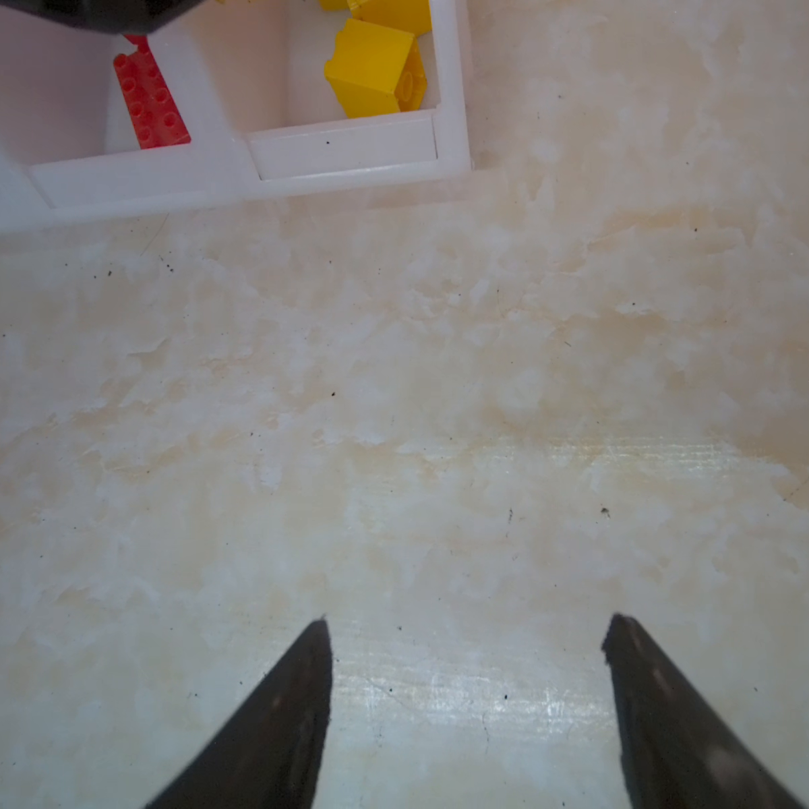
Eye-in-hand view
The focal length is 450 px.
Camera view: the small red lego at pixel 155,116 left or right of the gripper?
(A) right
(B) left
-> (B) left
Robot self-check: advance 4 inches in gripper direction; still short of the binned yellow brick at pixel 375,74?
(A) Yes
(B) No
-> (A) Yes
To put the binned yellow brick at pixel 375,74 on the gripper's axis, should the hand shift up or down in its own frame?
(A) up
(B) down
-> (A) up
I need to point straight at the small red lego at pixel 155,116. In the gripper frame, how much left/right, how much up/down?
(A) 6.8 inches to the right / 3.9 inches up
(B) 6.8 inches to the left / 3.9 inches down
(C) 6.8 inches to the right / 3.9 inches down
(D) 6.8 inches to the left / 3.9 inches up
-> (D) 6.8 inches to the left / 3.9 inches up
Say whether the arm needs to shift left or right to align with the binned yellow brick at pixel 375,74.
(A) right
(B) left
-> (B) left
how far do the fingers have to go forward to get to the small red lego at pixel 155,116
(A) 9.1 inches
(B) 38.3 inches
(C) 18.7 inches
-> (A) 9.1 inches
